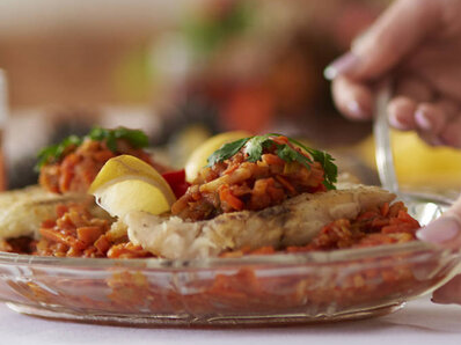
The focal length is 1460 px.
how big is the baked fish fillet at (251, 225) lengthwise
Approx. 113 mm
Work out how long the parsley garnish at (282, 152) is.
Approx. 54 mm
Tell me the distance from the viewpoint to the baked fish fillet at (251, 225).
Approx. 627 mm
